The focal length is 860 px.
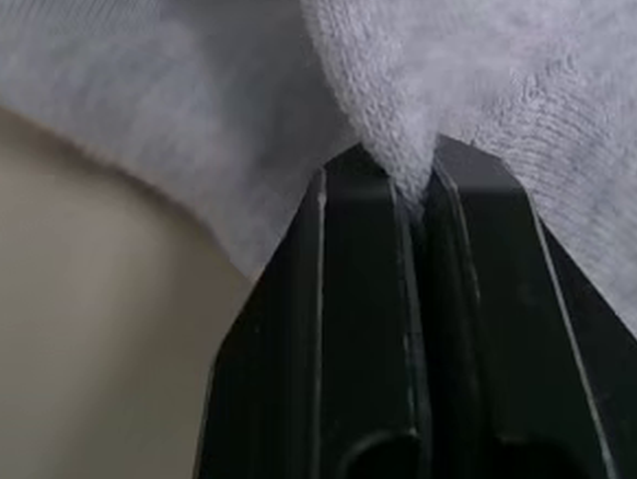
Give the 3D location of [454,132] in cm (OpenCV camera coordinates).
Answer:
(1.5, -1.2, 9.5)

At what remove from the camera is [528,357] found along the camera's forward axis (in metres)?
0.062

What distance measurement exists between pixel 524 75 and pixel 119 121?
0.051 meters

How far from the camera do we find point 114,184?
0.362ft

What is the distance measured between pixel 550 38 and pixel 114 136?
0.057 meters

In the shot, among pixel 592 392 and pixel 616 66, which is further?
pixel 616 66

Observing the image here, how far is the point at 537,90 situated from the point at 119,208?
0.055 meters

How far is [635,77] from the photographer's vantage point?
110mm

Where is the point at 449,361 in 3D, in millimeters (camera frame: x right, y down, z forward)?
(10, 9, 66)

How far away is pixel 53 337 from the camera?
111 mm

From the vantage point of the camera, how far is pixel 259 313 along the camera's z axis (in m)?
0.068

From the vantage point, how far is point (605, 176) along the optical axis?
103mm

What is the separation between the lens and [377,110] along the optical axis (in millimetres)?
82

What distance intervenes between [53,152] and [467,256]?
6.4 centimetres

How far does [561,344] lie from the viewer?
0.064 meters

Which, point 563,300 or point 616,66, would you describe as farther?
point 616,66

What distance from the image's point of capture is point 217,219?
0.342 ft

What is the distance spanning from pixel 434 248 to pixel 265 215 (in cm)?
3.4

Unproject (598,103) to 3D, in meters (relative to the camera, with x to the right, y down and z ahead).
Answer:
(0.036, -0.017, 0.107)

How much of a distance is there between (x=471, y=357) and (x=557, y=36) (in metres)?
0.061
